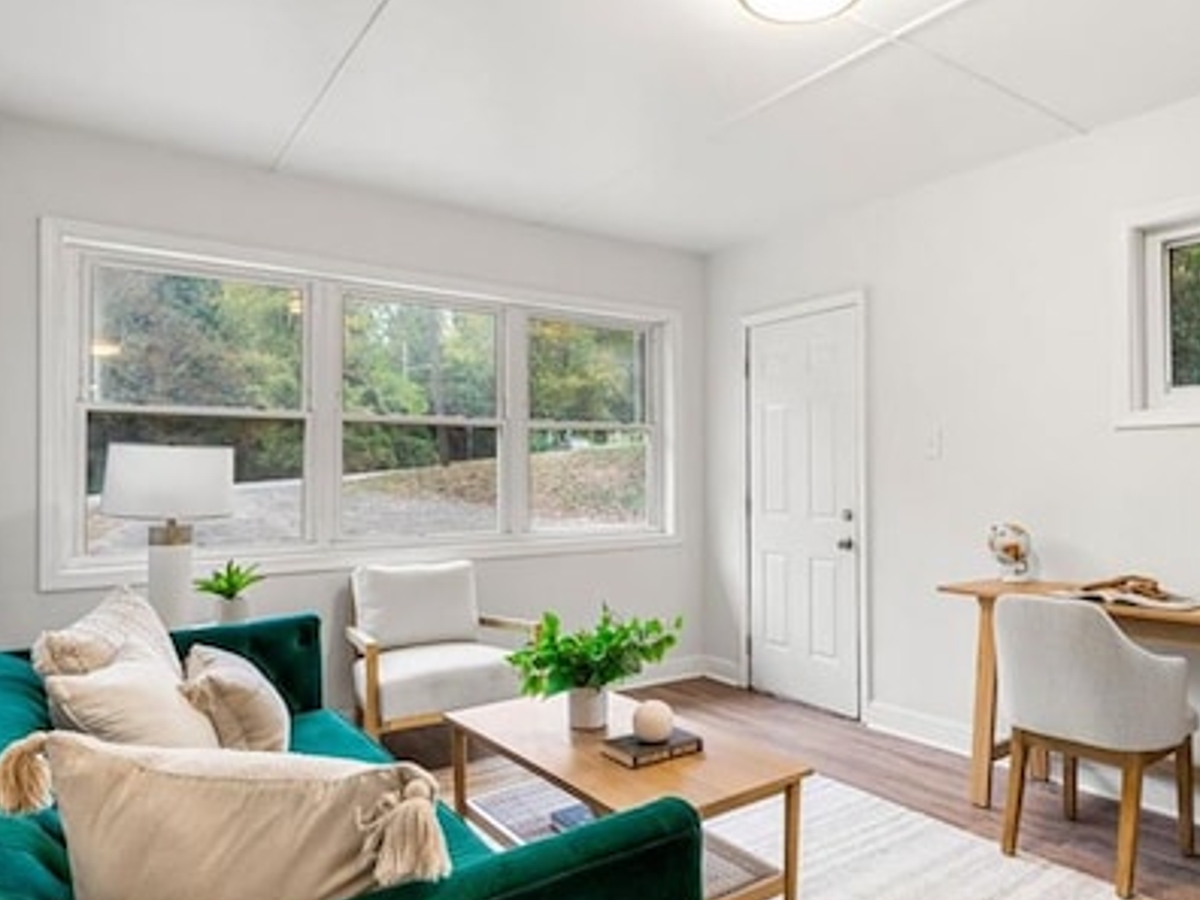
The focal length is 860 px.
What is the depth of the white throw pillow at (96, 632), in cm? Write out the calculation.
Opposite edges: (31, 653), (176, 650)
Real size ≈ 31.7 cm
Size in the image = √((176 − 31)² + (653 − 650)²) = 145 px
Distance = focal length × real size ÷ size in the image = 860 × 31.7 ÷ 145 = 188.0 cm
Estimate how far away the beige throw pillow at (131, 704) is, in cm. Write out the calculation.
Opposite edges: (49, 711), (208, 719)
Real size ≈ 28.1 cm
Size in the image = √((208 − 49)² + (719 − 711)²) = 159 px
Distance = focal length × real size ÷ size in the image = 860 × 28.1 ÷ 159 = 152.0 cm
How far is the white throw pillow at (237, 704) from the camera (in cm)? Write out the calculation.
Opposite edges: (199, 643), (273, 752)
Real size ≈ 28.6 cm
Size in the image = √((273 − 199)² + (752 − 643)²) = 132 px
Distance = focal length × real size ÷ size in the image = 860 × 28.6 ÷ 132 = 186.3 cm
